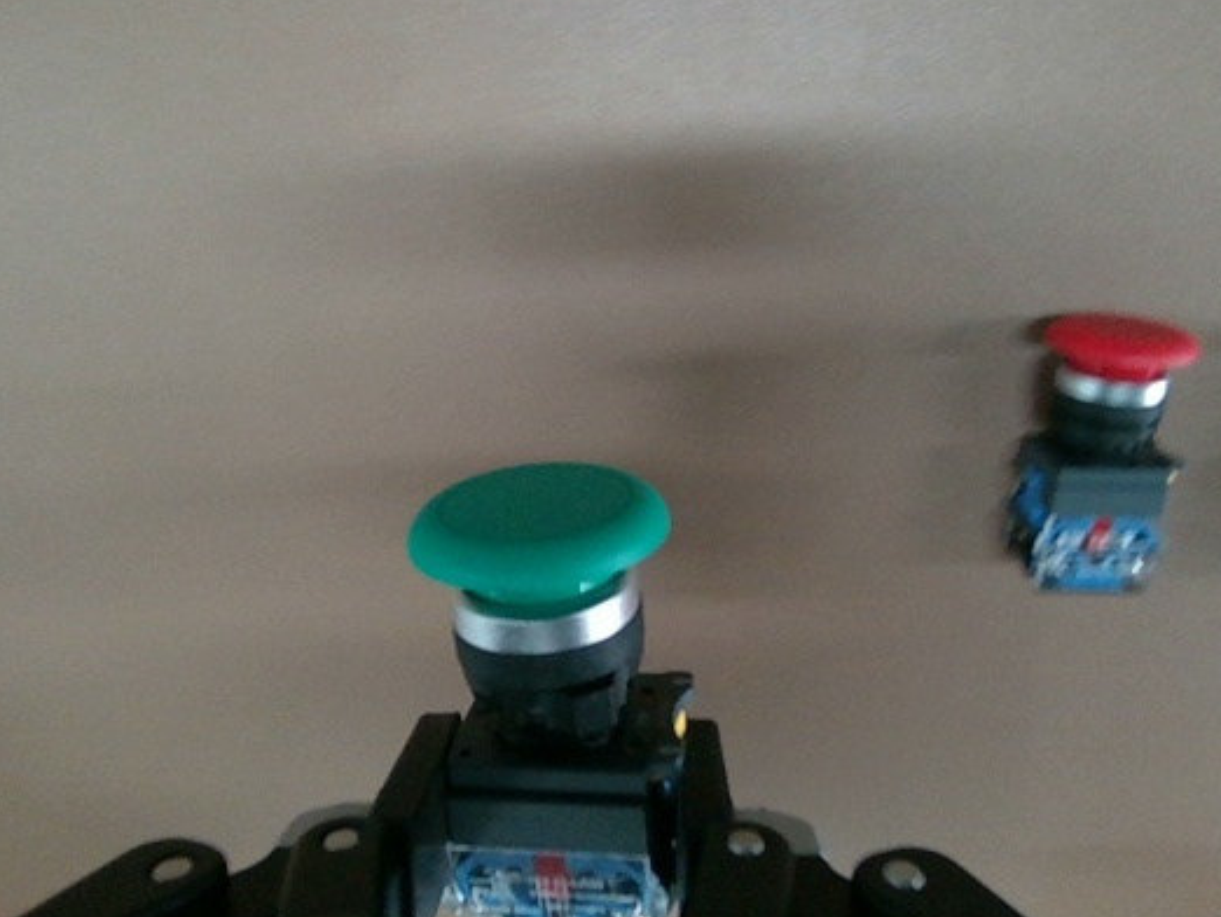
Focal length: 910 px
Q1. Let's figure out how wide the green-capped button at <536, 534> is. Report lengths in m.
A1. 0.038 meters

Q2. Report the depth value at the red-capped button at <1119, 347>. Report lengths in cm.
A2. 24.4 centimeters

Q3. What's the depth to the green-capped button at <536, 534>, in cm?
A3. 13.1 centimeters

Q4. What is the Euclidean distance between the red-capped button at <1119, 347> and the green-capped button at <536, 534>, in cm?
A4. 18.9 centimeters

